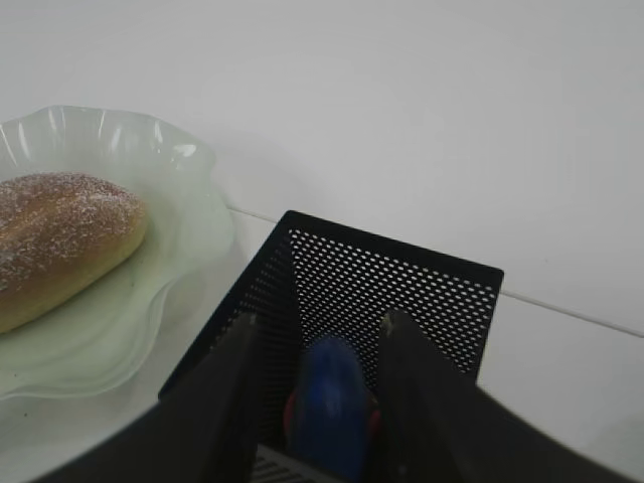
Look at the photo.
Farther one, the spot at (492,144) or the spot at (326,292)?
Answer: The more distant is the spot at (492,144).
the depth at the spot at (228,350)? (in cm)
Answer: I'd say 9.6cm.
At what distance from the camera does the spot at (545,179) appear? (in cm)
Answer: About 33.1cm.
